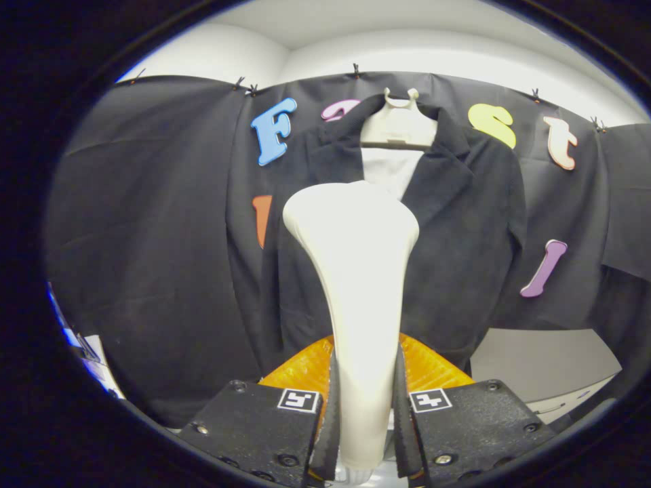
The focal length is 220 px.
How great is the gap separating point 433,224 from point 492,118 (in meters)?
0.750

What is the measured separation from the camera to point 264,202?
38.13 inches

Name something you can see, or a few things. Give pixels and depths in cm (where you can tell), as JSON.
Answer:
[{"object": "dark jacket", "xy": [472, 224], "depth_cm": 24.4}, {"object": "light hanger", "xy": [399, 125]}, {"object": "white wall", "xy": [405, 62]}, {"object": "garment steamer", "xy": [354, 271], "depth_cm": 12.2}, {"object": "pale panel", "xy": [391, 169], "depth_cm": 29.1}]

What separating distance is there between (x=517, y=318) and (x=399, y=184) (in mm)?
923

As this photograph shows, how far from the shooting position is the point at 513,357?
282mm

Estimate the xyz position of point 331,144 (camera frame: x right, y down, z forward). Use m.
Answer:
(0.003, -0.177, 0.309)

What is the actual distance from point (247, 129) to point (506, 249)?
3.689ft

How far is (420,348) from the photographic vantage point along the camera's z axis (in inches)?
4.07

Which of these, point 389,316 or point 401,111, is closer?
point 389,316

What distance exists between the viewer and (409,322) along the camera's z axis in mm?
283

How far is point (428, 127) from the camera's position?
26.8 centimetres

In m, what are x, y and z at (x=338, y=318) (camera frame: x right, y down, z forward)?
(0.006, 0.048, 0.117)

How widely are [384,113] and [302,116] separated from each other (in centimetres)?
67.1

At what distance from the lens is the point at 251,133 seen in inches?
35.30

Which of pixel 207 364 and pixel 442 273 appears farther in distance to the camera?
pixel 207 364

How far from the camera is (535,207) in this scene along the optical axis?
502mm

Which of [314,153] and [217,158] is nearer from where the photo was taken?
[314,153]

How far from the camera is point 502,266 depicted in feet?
0.763
